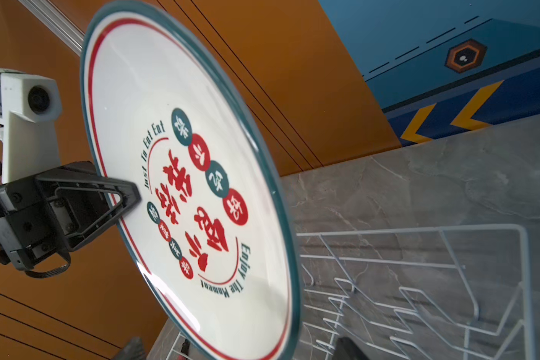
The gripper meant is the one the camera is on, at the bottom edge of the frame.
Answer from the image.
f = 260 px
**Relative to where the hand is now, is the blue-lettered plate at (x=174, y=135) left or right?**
left

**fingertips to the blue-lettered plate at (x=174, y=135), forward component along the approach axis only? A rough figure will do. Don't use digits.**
nine centimetres

